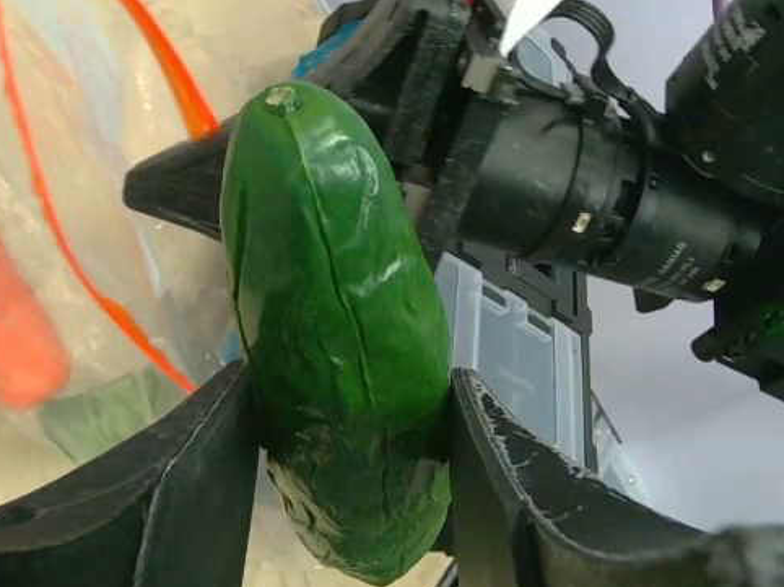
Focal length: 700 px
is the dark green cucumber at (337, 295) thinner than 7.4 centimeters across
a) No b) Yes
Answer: b) Yes
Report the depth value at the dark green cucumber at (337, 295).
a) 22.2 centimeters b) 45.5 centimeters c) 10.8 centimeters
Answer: c) 10.8 centimeters
